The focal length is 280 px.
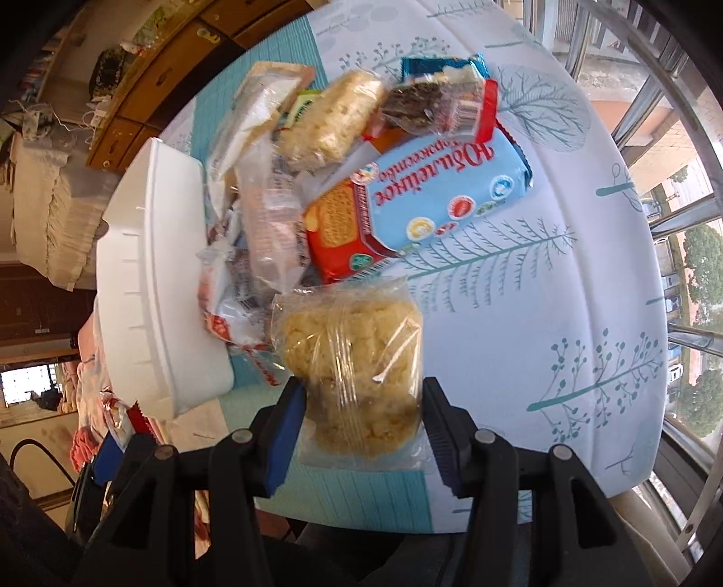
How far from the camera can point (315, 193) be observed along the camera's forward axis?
0.20 metres

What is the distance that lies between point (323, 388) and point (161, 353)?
0.561 feet

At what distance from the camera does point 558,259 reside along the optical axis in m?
0.15

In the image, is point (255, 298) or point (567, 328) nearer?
point (567, 328)

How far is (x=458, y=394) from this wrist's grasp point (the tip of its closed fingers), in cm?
9.5

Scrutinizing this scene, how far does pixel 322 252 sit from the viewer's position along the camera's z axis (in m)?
0.17

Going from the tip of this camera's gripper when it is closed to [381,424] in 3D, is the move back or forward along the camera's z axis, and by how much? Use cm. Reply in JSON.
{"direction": "back", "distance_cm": 2.0}

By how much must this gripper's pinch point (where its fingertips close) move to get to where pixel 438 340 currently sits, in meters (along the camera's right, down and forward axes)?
(0.053, -0.015, 0.063)

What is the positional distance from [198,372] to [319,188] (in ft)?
0.63

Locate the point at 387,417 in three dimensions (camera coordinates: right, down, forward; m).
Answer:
(0.011, 0.044, 0.109)

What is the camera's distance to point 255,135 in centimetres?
18.7

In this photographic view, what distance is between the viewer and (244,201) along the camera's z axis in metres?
0.15

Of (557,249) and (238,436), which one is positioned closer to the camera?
(238,436)

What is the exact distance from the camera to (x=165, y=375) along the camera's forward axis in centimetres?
18.6

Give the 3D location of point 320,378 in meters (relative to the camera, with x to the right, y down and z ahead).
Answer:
(-0.018, 0.028, 0.113)

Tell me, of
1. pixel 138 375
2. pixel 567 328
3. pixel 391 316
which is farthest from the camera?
pixel 138 375

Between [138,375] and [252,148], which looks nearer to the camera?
[252,148]

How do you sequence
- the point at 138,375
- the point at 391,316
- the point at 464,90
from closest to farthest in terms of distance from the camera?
the point at 391,316
the point at 464,90
the point at 138,375

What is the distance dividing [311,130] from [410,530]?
36.1 centimetres

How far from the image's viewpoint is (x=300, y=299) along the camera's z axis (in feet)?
0.42

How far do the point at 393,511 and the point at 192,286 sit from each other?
295 mm

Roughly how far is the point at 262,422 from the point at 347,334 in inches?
1.88

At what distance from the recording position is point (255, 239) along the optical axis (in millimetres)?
144

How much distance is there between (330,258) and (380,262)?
3.2cm

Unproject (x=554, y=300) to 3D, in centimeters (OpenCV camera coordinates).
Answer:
(13.3, -0.8, 15.8)

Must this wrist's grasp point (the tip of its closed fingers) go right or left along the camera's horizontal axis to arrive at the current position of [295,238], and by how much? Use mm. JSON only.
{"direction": "left", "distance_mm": 42}

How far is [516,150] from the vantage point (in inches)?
5.08
